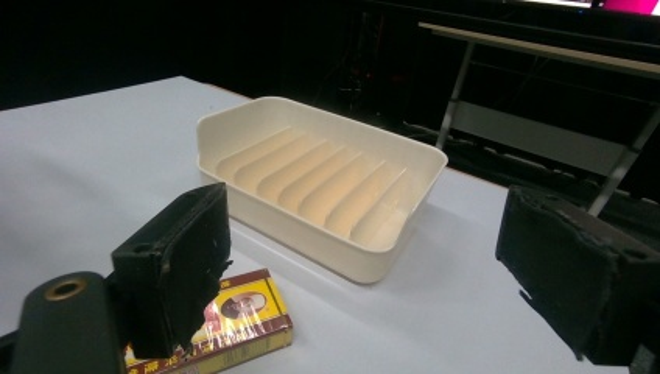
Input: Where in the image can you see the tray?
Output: x=312, y=226
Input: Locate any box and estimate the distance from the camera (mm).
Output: x=237, y=317, 236 mm
